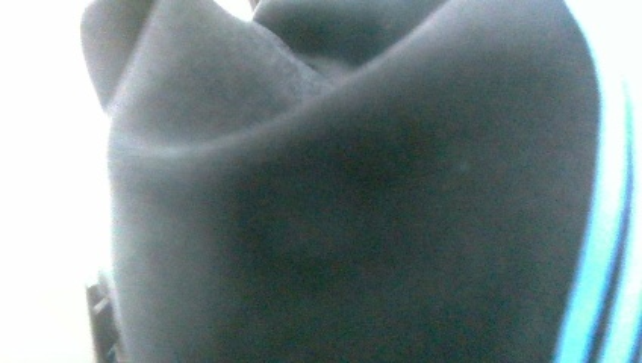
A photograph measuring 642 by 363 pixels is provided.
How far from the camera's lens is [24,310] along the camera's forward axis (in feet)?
0.362

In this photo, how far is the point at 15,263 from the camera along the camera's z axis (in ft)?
0.385

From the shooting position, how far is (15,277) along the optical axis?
11.5cm

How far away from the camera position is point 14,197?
5.11 inches

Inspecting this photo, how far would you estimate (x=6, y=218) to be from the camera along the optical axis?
0.410ft

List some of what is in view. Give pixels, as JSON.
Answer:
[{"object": "dark cloth", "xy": [341, 197]}]
